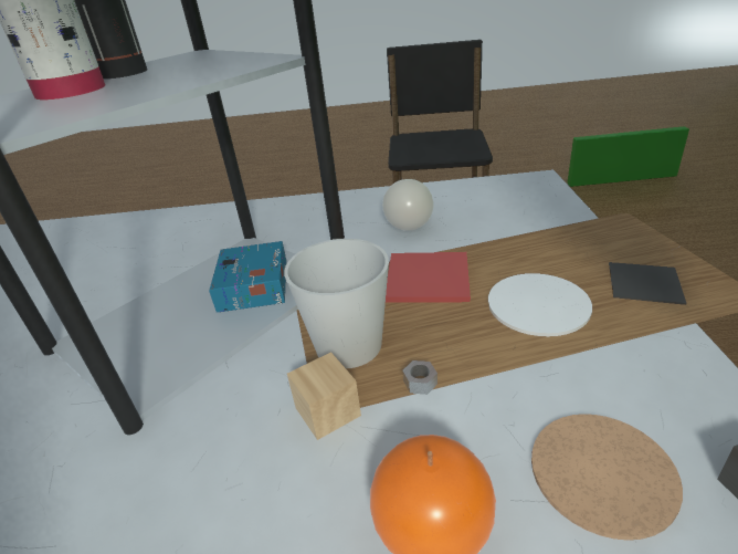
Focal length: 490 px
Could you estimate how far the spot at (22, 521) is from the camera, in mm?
353mm.

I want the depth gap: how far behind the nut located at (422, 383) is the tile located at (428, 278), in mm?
138mm.

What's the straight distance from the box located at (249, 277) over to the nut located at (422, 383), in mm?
227mm.

